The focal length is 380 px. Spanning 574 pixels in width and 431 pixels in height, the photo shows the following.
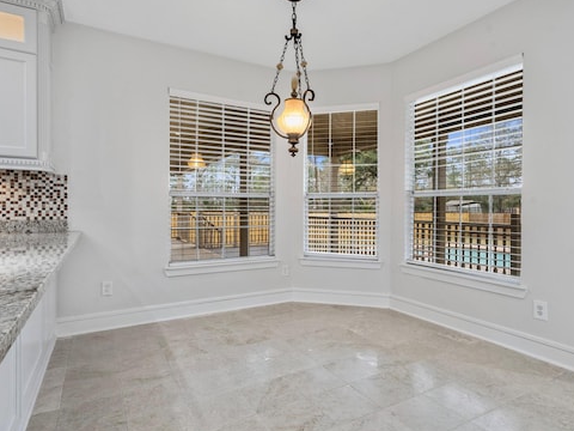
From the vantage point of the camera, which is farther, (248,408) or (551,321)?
(551,321)

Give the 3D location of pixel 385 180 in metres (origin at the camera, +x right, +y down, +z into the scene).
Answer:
(1.12, -0.40, 4.20)

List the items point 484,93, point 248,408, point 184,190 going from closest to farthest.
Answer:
point 248,408, point 484,93, point 184,190

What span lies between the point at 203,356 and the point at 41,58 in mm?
2628

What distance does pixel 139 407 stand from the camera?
2240mm

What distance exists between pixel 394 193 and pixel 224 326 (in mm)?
2264

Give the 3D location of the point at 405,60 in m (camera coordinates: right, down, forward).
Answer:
(1.29, -1.67, 3.96)

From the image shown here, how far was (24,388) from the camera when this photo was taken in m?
2.08

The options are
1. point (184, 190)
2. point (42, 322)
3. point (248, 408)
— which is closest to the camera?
point (248, 408)

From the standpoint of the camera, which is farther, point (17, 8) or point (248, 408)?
point (17, 8)

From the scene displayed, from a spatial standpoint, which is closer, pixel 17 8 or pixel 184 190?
pixel 17 8

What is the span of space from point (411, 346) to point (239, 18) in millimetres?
3127

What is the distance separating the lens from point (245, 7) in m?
3.05

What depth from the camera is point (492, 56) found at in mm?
3087

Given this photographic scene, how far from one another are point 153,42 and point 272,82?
1301 millimetres

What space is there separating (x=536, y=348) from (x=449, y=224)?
1244 millimetres

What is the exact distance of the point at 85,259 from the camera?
3.49m

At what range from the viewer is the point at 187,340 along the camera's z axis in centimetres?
327

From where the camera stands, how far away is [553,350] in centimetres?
272

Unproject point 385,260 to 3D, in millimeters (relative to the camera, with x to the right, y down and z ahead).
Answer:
(1123, 504, 4238)

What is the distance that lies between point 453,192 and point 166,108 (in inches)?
115

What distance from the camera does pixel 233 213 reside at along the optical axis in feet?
13.8

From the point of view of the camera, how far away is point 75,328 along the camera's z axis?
3.47 m
